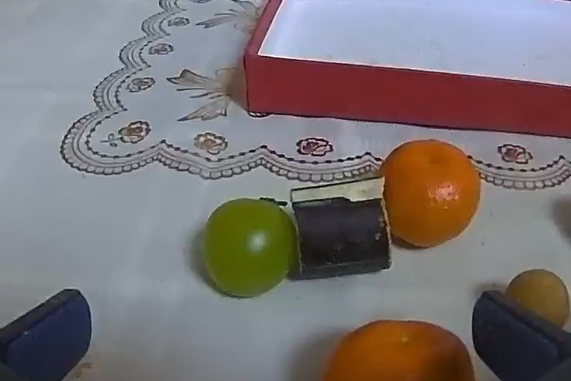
If the camera pans right, does the red box @ (473, 48) leave the frame later or earlier than whatever is at the centre right now?
Answer:
later
Pushing the red box @ (473, 48) from its right side in the image, would it travel toward the edge or the middle of the photo?
Answer:
the middle
